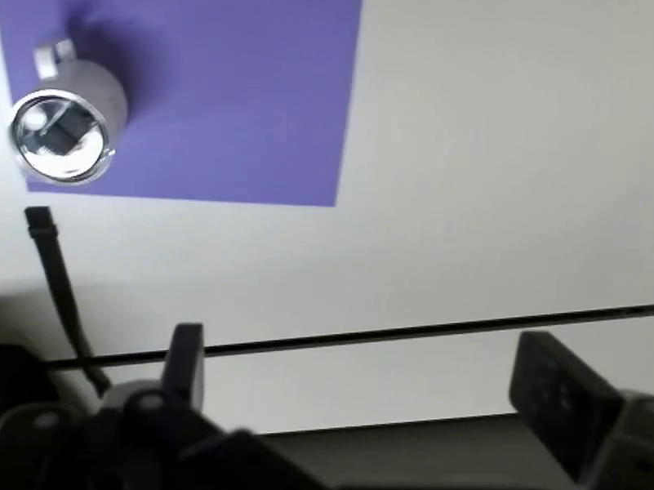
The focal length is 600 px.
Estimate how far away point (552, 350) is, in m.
0.14
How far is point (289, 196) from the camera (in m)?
0.64
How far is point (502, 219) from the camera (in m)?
0.66
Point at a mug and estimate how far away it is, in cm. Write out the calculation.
Position in the image: (68, 121)
Opposite edges: (44, 180), (90, 61)
Size in the image = √((90 − 44)² + (180 − 61)²) = 128 px
Physical size ≈ 11.5 cm
Distance from the camera = focal length × physical size ÷ size in the image = 600 × 11.5 ÷ 128 = 53.9 cm
